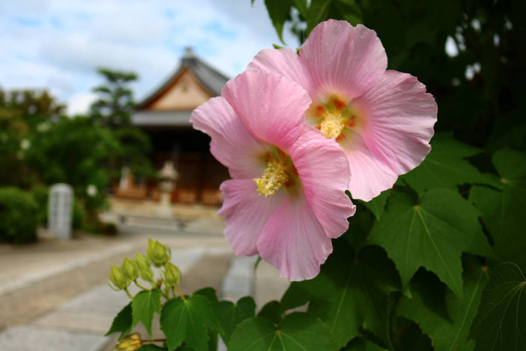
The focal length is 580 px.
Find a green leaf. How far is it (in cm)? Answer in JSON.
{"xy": [430, 235], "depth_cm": 39.7}
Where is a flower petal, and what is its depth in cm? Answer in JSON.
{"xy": [325, 179], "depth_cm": 30.8}
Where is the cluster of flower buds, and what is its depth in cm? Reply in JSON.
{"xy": [146, 269], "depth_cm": 41.1}
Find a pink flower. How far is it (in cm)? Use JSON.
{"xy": [277, 173], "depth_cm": 34.9}
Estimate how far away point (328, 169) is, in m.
0.308
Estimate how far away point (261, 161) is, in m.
0.373
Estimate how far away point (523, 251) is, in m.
0.400
